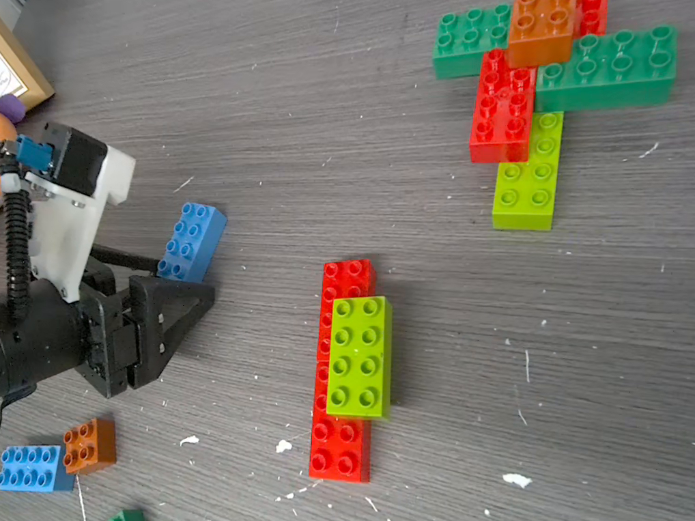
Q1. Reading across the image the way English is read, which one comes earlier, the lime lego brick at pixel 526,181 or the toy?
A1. the toy

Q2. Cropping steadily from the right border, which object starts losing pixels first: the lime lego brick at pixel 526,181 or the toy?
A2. the lime lego brick

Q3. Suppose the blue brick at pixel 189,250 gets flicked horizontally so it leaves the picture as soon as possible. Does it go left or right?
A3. left

